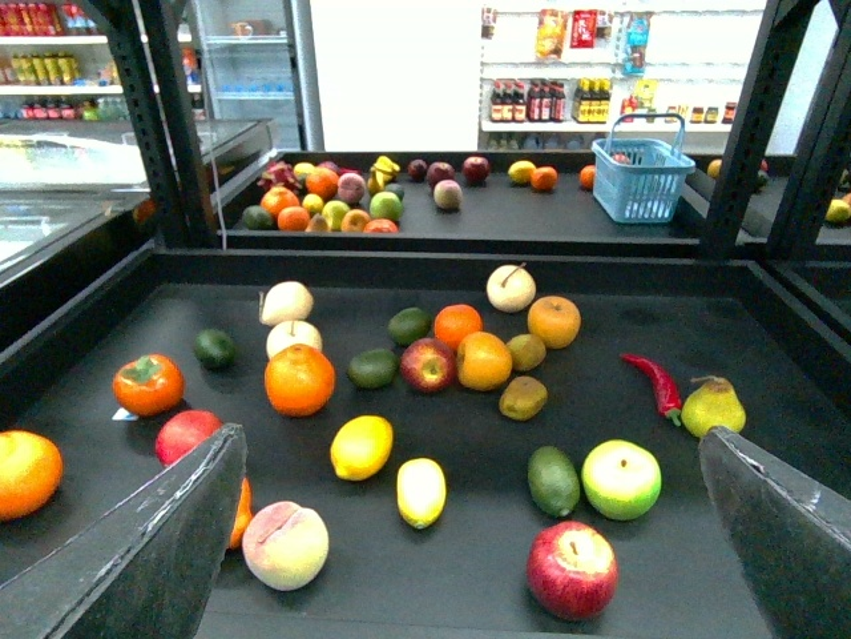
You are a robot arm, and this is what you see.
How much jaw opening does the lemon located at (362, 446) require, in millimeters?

75 millimeters

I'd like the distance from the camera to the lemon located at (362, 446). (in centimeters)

62.1 centimeters

